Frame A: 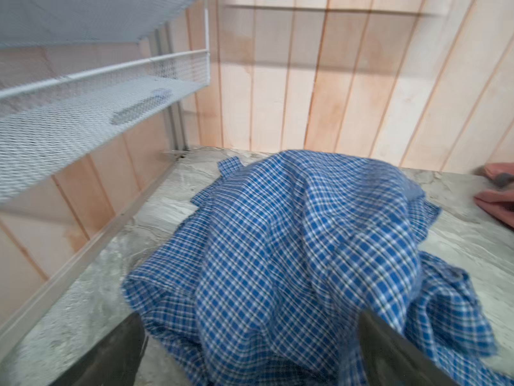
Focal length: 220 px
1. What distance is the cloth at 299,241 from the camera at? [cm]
14.5
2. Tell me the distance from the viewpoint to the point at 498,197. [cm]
30.9
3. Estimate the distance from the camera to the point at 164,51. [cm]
40.2
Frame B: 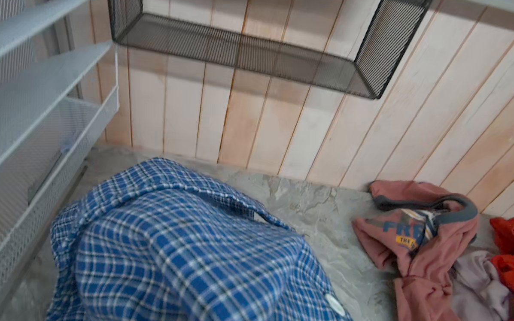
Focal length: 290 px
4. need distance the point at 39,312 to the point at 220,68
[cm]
41.7
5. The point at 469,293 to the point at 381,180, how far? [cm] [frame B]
23.4
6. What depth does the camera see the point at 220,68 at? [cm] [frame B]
49.8
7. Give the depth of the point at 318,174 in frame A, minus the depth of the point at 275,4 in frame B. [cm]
-28.3
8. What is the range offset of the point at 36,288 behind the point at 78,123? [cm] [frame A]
9.9
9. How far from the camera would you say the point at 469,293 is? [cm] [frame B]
47.9
